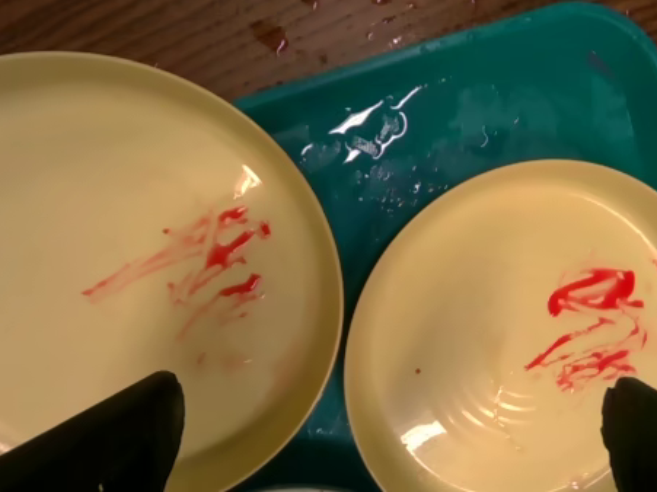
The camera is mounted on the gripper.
(1) From the jaws, how far left or right is the plates @ x=539, y=332? No need to be exact. Say it as you would aloud.
Solution: right: three inches
(2) left or right of the jaws: the turquoise tray @ x=539, y=99
Solution: right
(3) Along the approach axis only, how far from the fingertips to the plates @ x=539, y=332? No need to be exact. Say it as you would aloud.
Solution: five inches
